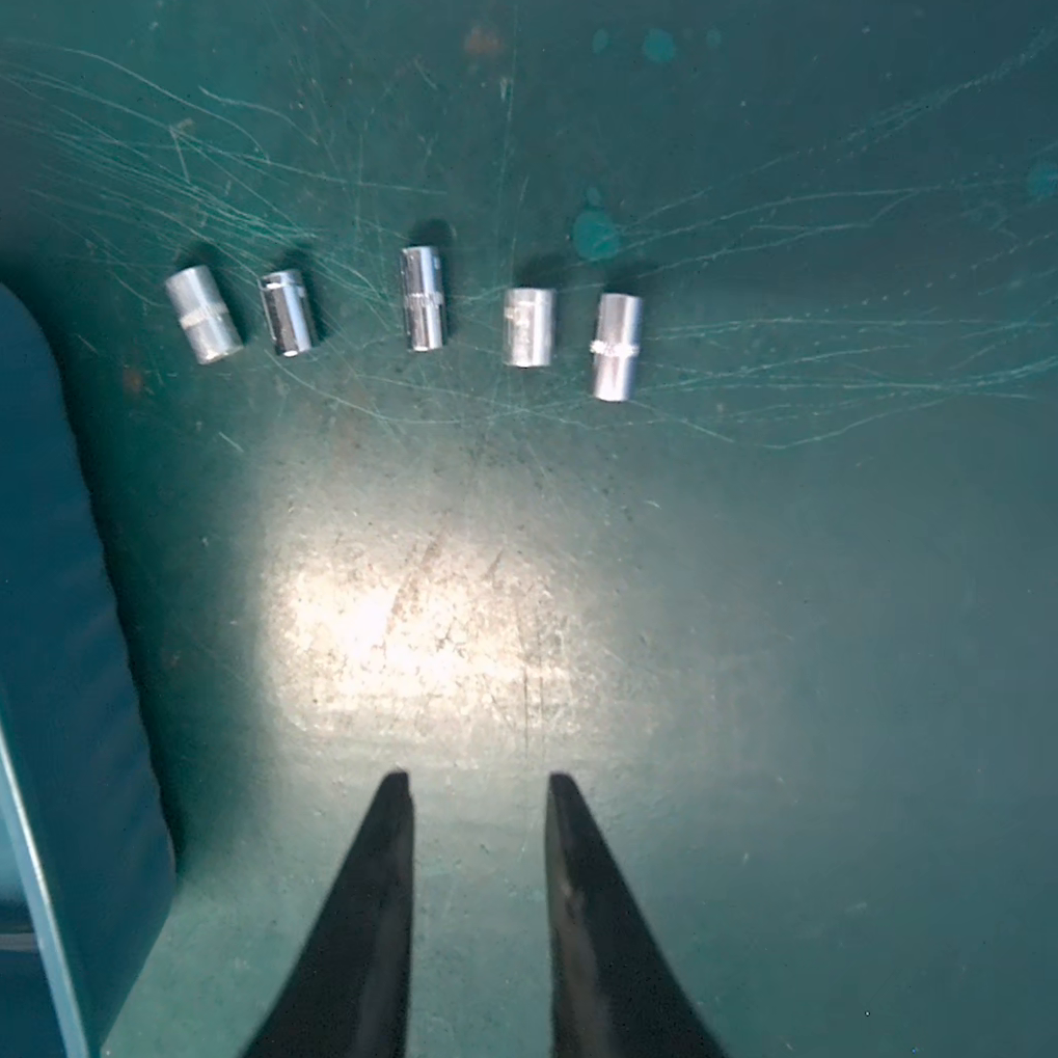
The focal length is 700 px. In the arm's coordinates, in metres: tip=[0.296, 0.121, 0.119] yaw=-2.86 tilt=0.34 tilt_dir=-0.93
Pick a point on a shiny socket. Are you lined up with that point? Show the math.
Shiny socket: pixel (189, 287)
Going straight down, the gripper lands at: (509, 574)
Gap right in the picture ≈ -0.087 m
Gap up in the picture ≈ 0.076 m
Picture right, in the arm's axes = (cos(yaw), sin(yaw)) = (cos(-2.86), sin(-2.86)) = (-0.961, -0.278)
Picture up, in the arm's axes = (-sin(yaw), cos(yaw)) = (0.278, -0.961)
Move = gap right × picture right + gap up × picture up = -0.087 × (-0.961, -0.278) + 0.076 × (0.278, -0.961) = (0.105, -0.049) m
Goal = tip + move = (0.296, 0.121) + (0.105, -0.049) = (0.401, 0.072) m
Distance to move = √(0.105² + (-0.049)²) = 0.116 m
Lined up (within 0.02 m)? 0.116 ≥ 0.02, so no
